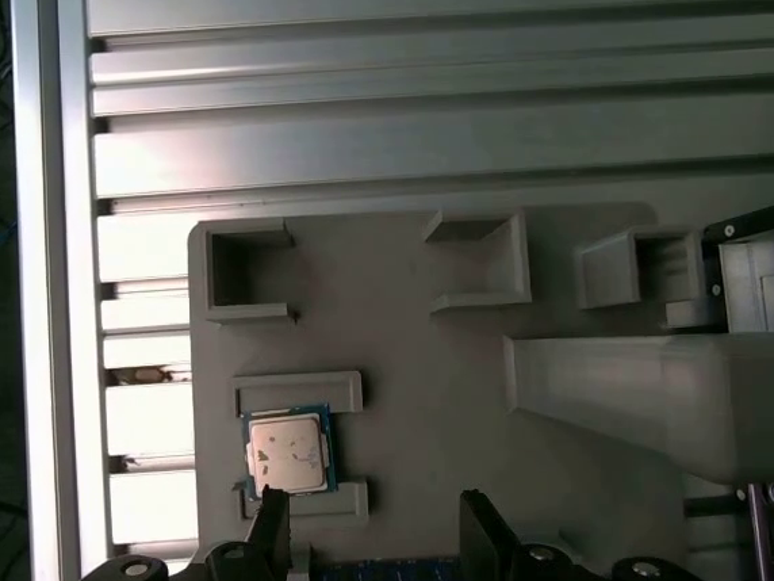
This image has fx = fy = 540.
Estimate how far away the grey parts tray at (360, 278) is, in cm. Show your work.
True size ≈ 15.3 cm
Opposite edges: (428, 213), (442, 554)
Size in pixels = sqrt((442 - 428)^2 + (554 - 213)^2) = 341 px
Distance = focal length * true size / size in pixels = 540 * 15.3 / 341 = 24.2 cm
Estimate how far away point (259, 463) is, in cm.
22.5
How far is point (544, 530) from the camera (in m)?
0.238
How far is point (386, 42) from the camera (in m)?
0.257
